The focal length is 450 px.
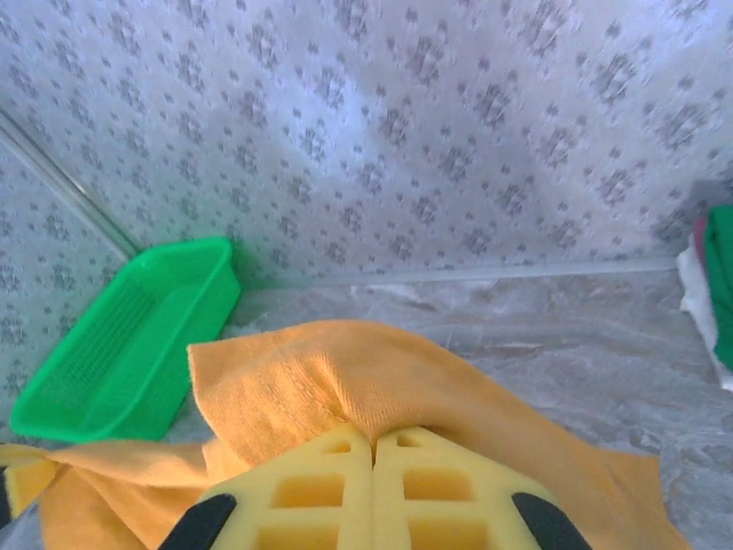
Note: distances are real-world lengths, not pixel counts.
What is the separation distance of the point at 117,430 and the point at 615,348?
23.52 inches

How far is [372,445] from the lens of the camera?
80 mm

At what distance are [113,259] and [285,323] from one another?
0.403m

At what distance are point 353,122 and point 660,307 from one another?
412 millimetres

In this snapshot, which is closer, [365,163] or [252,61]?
[252,61]

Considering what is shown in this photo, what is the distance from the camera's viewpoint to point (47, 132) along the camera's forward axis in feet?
2.333

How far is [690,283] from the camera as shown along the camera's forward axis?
48.2cm

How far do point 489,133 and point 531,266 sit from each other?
0.202 metres

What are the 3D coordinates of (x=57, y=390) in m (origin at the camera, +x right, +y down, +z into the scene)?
(-0.498, 0.184, 0.710)

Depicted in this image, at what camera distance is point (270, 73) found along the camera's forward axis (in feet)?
1.723

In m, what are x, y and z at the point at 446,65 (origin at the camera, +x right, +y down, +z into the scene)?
(0.081, -0.218, 0.462)

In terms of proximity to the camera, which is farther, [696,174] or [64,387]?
[64,387]

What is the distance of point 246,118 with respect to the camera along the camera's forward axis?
583 millimetres

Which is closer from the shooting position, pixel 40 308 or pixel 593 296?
pixel 593 296

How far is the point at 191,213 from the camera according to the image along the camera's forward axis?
76.4 centimetres

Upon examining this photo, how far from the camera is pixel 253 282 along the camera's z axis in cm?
82.9

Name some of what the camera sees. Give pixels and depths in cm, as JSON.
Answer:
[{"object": "shirt", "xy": [344, 379], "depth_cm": 9.2}]

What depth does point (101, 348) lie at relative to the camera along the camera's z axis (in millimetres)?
779
